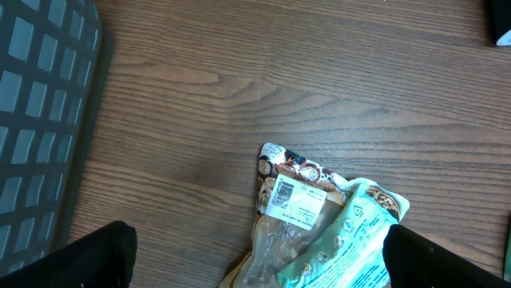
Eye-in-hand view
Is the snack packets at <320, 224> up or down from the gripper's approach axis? Shift down.
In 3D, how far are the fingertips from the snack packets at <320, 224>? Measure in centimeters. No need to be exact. Looks like 16 centimeters.
